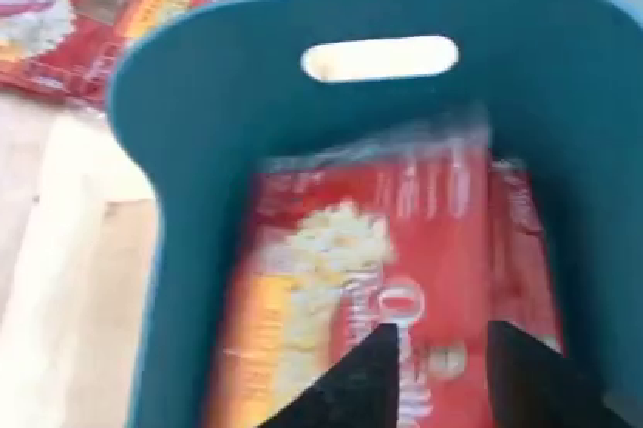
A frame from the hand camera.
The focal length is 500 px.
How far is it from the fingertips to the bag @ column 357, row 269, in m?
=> 0.084 meters
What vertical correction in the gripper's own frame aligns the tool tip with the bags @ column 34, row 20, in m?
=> up 0.087 meters
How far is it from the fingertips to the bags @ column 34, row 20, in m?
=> 0.375 meters
